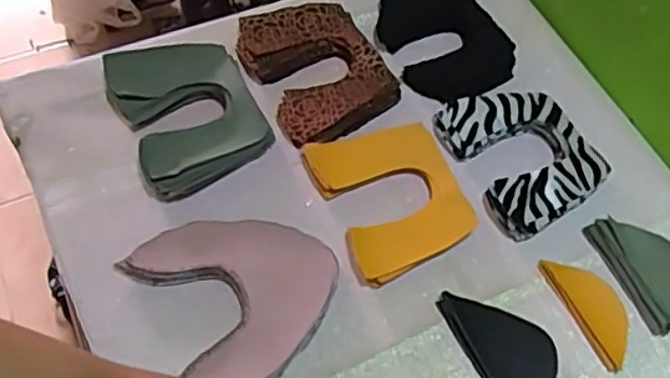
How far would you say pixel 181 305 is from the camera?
0.642 m

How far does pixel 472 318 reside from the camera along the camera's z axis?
63.9cm

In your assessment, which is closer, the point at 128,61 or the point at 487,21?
the point at 128,61

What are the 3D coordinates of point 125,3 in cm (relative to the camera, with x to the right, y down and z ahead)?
(-51.0, -45.1, 174.2)

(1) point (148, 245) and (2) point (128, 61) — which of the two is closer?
(1) point (148, 245)

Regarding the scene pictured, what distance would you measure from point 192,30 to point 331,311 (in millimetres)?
366

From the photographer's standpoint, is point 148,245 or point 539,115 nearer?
point 148,245

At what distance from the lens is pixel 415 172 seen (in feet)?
2.338

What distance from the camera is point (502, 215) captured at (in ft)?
2.265

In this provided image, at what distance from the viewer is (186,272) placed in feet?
2.107

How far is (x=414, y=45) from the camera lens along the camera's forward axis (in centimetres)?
83.2

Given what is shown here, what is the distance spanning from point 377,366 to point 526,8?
484 mm

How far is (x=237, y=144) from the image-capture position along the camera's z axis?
699 millimetres

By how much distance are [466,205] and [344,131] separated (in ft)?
0.493

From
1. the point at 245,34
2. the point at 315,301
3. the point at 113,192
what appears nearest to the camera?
the point at 315,301

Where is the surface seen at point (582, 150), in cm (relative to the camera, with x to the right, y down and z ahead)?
(25.0, -3.9, 72.0)

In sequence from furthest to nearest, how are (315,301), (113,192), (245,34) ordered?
1. (245,34)
2. (113,192)
3. (315,301)

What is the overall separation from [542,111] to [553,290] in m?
0.197

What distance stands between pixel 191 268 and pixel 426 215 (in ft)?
0.745

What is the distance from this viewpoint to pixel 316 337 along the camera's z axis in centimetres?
63.4

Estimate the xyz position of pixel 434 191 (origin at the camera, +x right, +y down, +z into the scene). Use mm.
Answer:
(98, 2, 701)

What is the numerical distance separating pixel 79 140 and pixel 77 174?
45 millimetres

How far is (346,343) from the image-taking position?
0.634 metres
